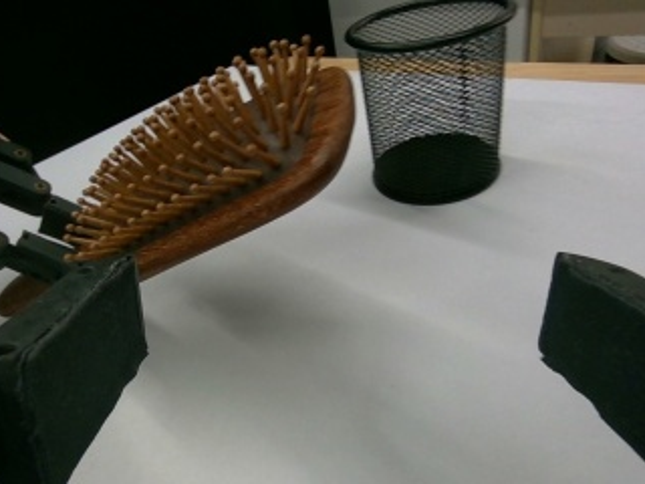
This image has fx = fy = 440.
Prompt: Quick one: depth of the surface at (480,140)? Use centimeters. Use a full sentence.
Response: The z-distance from the camera to the surface at (480,140) is 25.2 centimeters.

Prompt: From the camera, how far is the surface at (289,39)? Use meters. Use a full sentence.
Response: The camera sees the surface at (289,39) at a depth of 1.534 meters.

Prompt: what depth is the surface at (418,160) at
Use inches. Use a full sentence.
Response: Looking through the camera, the surface at (418,160) is about 10.1 inches away.

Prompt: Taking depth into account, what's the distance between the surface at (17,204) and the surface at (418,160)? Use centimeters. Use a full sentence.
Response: From the surface at (17,204) to the surface at (418,160) it is 21.8 centimeters.

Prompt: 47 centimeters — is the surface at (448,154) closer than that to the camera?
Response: yep

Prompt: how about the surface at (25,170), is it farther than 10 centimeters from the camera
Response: yep

